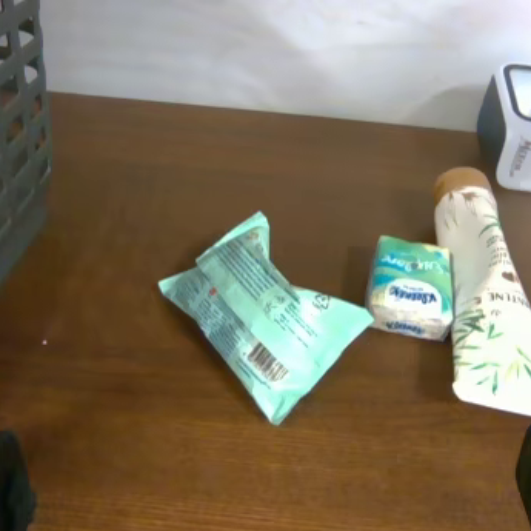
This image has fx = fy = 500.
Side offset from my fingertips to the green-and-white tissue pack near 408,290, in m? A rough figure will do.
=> right by 0.09 m
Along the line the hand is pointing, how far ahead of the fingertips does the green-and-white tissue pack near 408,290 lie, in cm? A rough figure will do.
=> 22 cm
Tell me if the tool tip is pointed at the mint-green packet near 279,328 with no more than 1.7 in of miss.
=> no
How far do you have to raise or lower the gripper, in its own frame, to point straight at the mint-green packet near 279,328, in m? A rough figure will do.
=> down by 0.07 m
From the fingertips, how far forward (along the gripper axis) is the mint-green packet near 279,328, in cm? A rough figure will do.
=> 16 cm
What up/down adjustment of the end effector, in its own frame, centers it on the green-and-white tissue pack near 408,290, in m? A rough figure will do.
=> down by 0.08 m
